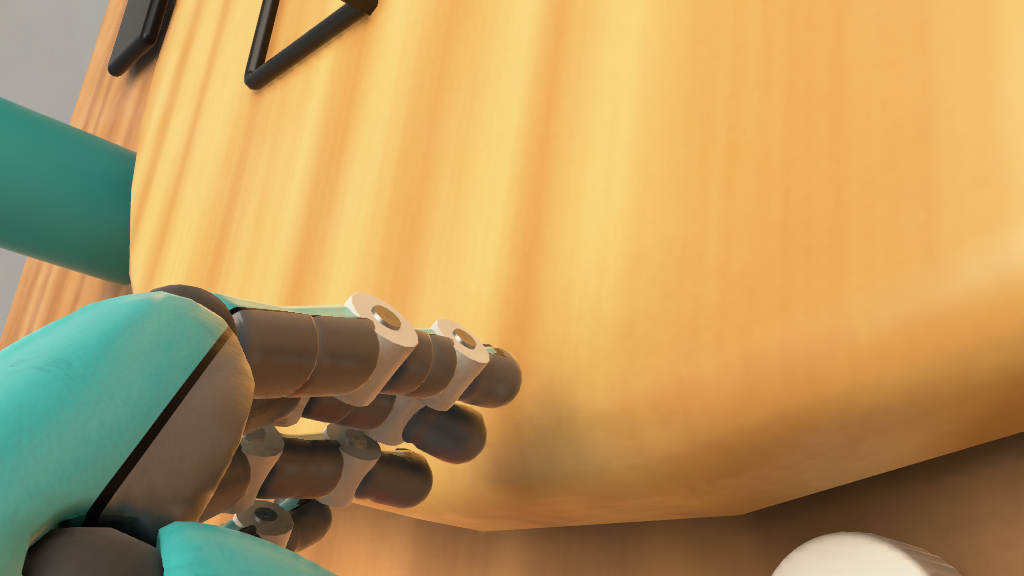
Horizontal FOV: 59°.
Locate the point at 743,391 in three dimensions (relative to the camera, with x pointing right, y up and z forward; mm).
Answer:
(32, -14, 128)

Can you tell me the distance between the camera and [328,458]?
5.13 inches

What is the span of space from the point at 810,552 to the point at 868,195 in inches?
2.28

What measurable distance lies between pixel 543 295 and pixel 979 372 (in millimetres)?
73

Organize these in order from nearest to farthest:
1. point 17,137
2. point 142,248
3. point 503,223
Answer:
point 503,223, point 142,248, point 17,137

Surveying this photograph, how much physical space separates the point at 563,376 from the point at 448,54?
0.319 ft

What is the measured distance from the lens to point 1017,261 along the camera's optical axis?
104 mm

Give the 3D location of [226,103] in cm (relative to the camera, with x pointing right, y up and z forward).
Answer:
(-10.2, 6.6, 32.6)

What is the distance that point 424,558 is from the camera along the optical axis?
236 millimetres

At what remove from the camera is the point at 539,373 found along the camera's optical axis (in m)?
0.156

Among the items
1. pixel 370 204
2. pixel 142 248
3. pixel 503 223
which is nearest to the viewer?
pixel 503 223

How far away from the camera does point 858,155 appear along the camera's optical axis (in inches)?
4.82

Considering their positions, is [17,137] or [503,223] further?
[17,137]

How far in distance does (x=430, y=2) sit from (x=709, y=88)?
10.6cm

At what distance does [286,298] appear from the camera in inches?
9.43

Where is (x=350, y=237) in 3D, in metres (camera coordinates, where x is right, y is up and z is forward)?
(-0.039, 0.012, 0.224)

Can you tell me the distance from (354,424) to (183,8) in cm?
34.1

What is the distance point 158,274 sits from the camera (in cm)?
32.3

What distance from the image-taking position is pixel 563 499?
159mm

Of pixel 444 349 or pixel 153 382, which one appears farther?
pixel 444 349

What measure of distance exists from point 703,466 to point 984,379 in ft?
0.136

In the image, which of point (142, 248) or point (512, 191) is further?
point (142, 248)

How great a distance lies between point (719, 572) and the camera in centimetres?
17.0
